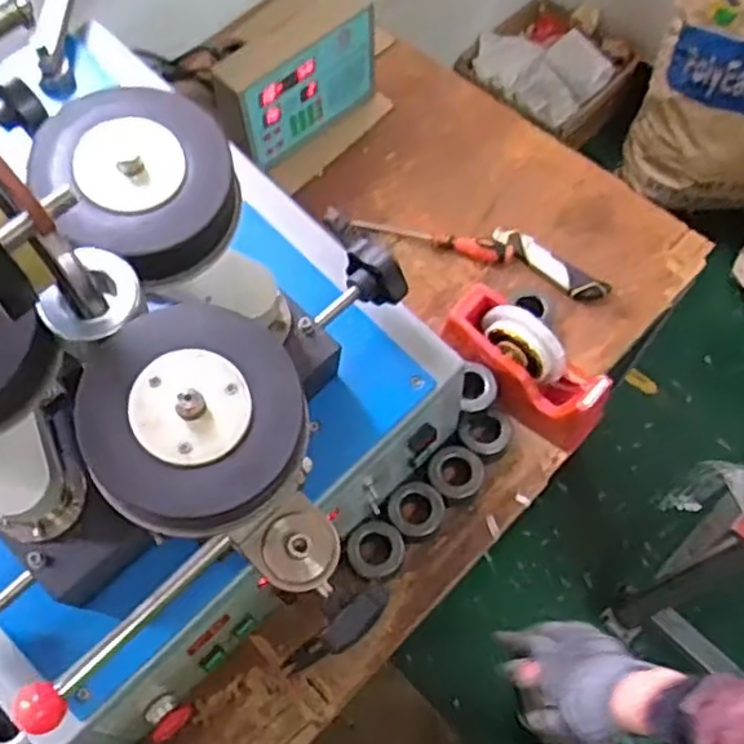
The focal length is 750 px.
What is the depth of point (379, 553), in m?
0.799
